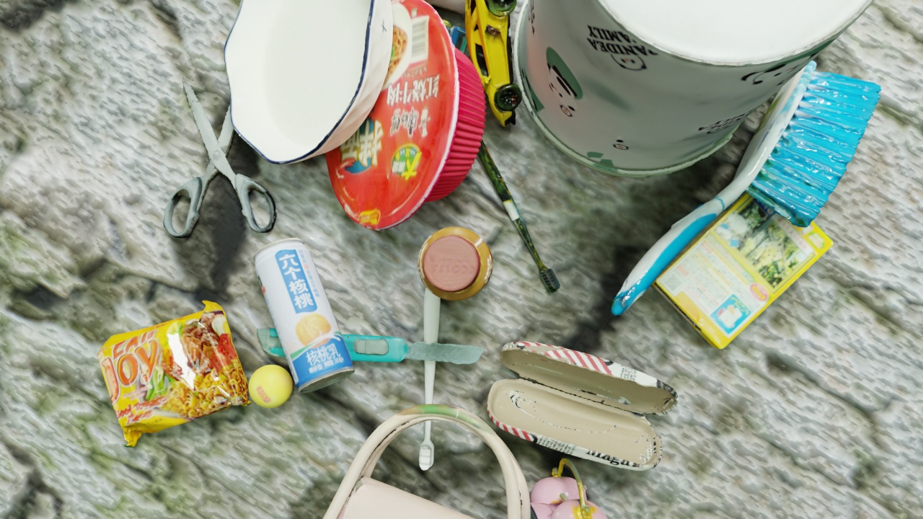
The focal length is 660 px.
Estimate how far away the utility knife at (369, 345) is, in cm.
62.5
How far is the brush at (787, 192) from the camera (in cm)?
54.9
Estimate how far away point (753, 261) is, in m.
0.587
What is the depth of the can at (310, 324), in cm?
60.5
